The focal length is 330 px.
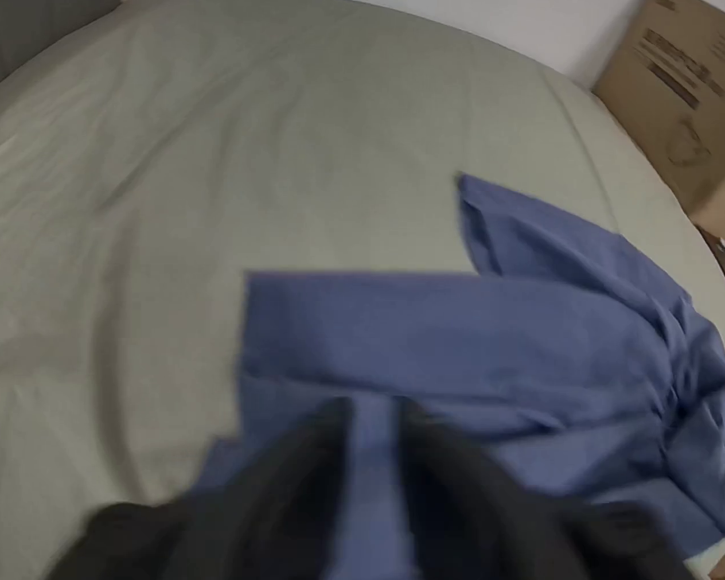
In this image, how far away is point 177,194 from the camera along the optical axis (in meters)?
0.21

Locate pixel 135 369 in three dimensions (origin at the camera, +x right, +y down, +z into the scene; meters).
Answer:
(-0.123, 0.045, 0.147)

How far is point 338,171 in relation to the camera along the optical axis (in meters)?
0.25

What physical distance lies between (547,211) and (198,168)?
0.32 meters

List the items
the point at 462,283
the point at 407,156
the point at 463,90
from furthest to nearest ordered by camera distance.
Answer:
the point at 463,90
the point at 407,156
the point at 462,283

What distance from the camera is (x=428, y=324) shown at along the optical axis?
0.17m

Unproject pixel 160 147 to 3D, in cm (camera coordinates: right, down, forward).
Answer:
(-17.4, -11.8, 22.7)

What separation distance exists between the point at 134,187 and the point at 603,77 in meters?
1.25

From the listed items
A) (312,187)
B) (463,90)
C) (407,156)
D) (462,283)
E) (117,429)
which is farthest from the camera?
(463,90)

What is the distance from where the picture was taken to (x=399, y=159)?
10.92 inches

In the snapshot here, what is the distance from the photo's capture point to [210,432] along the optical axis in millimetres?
144

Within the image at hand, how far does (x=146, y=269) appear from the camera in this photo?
17.6cm

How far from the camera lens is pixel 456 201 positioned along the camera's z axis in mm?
266

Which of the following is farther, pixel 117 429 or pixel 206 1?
pixel 206 1

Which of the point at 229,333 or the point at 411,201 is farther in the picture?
the point at 411,201

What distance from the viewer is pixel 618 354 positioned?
0.18 m

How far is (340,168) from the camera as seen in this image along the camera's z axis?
0.25 m

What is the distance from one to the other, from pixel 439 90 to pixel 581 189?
0.764 feet

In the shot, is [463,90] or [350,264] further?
[463,90]

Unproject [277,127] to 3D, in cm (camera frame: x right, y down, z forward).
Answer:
(-7.9, -14.6, 26.6)

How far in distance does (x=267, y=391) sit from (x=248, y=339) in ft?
0.12

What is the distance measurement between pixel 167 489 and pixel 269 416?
70 mm

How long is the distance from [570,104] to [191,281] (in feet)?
2.61
